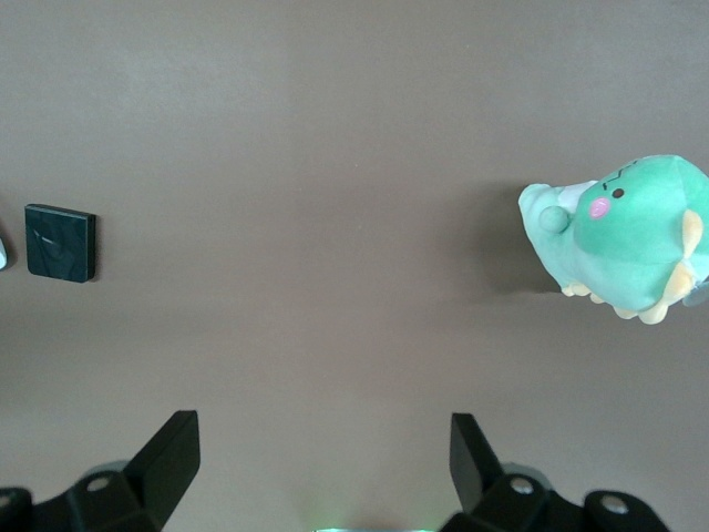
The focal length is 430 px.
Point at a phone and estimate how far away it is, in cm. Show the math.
Pixel: (61, 243)
Edge pixels: (60, 208), (60, 278)
Apparent span = 278 - 208 = 70 px
True span: about 8.5 cm
Distance from the camera = focal length * true span / apparent span = 430 * 8.5 / 70 = 52.2 cm
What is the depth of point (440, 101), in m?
0.456
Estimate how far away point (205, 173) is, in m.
0.486
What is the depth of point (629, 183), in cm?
32.7
